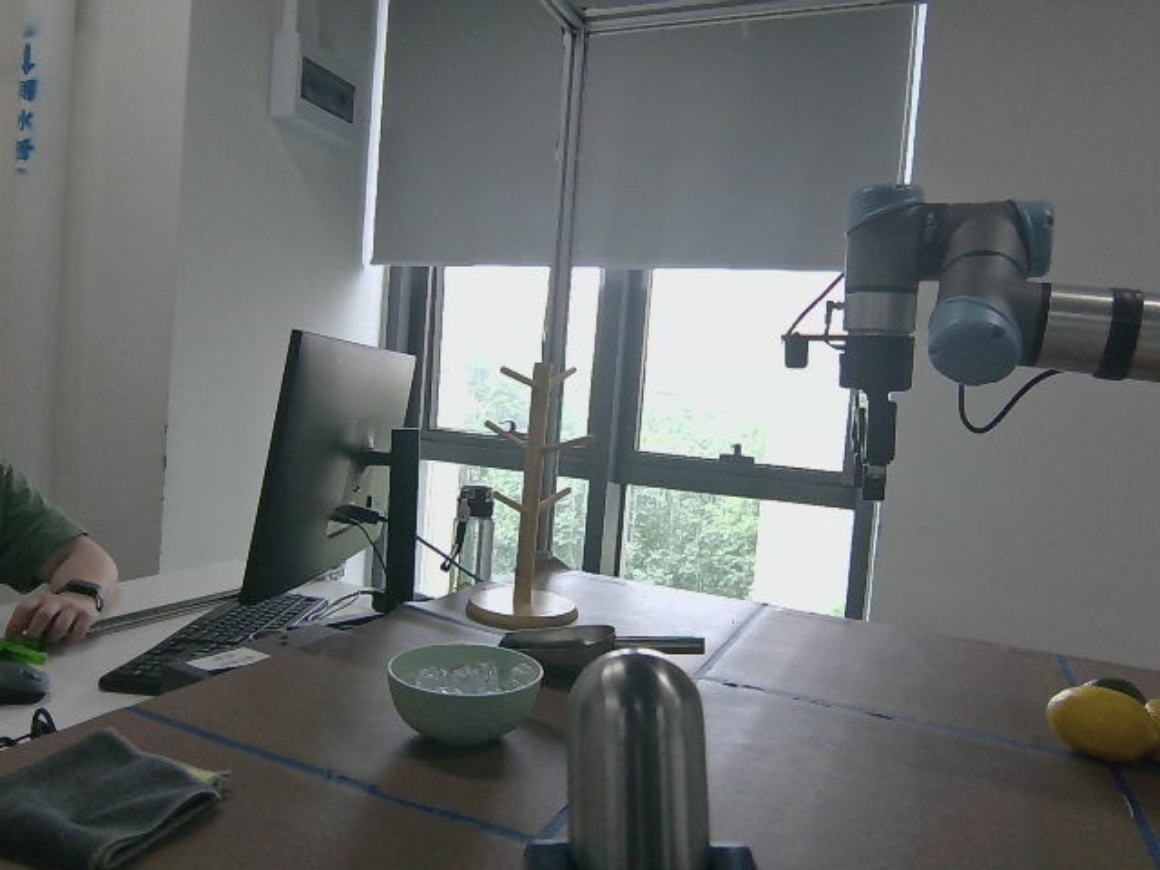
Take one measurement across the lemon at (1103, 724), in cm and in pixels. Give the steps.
Real span ≈ 6.4 cm
Edges: (1093, 756), (1114, 691)
Span in pixels = √((1114 - 1093)² + (756 - 691)²) = 68 px
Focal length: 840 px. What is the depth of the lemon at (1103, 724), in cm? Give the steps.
Distance = focal length · real span / span in pixels = 840 · 6.4 / 68 = 79.1 cm
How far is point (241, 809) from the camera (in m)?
0.578
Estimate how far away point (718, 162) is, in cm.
252.1
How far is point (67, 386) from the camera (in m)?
2.257
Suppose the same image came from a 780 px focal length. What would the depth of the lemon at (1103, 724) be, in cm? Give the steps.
Distance = focal length · real span / span in pixels = 780 · 6.4 / 68 = 73.4 cm
